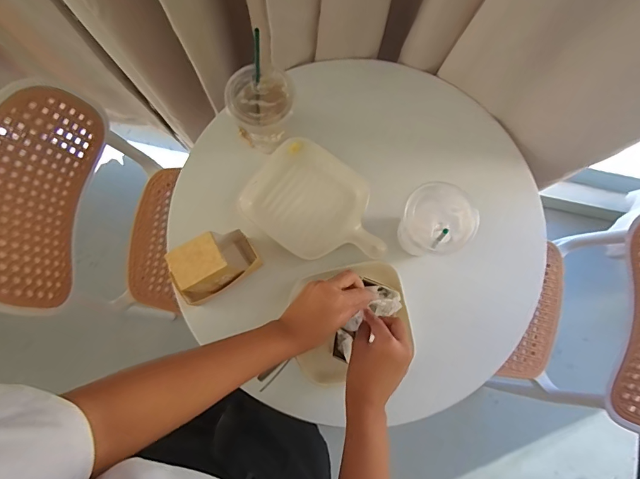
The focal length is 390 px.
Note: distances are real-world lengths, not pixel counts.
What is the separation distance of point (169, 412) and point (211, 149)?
42.2 cm

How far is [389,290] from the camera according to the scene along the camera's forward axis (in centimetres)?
52.5

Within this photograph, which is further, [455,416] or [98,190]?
[98,190]

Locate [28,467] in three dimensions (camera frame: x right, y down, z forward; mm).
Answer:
(-178, 139, 239)

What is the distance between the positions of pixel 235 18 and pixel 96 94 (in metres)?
0.60

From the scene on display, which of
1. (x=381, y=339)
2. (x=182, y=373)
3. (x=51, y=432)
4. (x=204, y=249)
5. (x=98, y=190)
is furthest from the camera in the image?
(x=98, y=190)

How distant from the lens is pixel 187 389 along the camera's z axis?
1.196 ft

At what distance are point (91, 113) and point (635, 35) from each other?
2.598 feet

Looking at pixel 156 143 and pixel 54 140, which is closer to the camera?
pixel 54 140

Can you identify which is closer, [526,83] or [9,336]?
[526,83]

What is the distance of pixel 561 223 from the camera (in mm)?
1264

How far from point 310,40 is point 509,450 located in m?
1.20

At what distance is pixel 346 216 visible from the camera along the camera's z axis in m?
0.61

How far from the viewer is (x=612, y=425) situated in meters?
1.12

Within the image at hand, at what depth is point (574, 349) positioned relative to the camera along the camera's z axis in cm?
123.0

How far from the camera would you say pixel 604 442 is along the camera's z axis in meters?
1.12

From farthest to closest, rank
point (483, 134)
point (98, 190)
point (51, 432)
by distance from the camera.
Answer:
point (98, 190) > point (483, 134) > point (51, 432)

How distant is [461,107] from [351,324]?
41.9 cm

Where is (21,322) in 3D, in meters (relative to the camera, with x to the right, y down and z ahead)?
(-0.894, 0.249, 1.170)

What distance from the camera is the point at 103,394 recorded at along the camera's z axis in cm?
31.7

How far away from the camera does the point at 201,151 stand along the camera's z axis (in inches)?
24.90

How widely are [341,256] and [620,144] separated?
420 mm

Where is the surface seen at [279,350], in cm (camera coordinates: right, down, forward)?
(-4.4, 12.1, 42.6)
